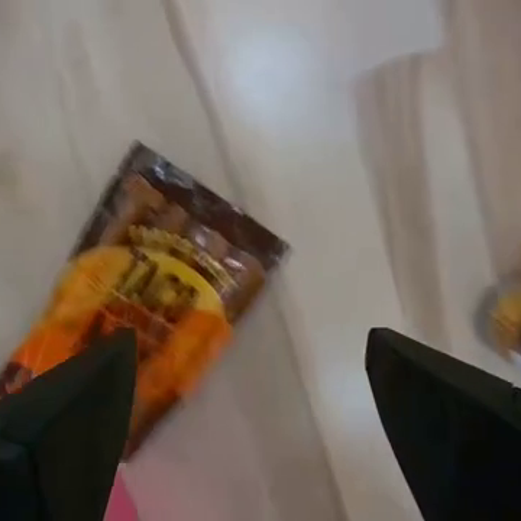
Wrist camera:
How far left or right should I steer the arm to line up with the packet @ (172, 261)? No need to be exact.
Answer: Left: 27 millimetres.
How far does the packet lie from the point of view of this shot? No need to be exact.
Answer: 201 millimetres.
